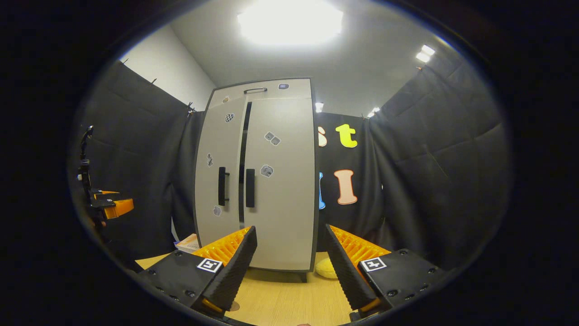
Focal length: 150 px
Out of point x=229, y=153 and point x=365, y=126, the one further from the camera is point x=365, y=126.
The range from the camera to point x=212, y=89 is 2.1 metres.
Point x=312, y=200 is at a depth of 0.5 metres.
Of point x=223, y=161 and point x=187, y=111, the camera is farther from point x=187, y=111.
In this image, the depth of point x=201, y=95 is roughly 1.8 metres.
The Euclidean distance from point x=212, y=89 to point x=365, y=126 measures 2.7 metres.
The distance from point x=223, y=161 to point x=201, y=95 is 2.2 metres.
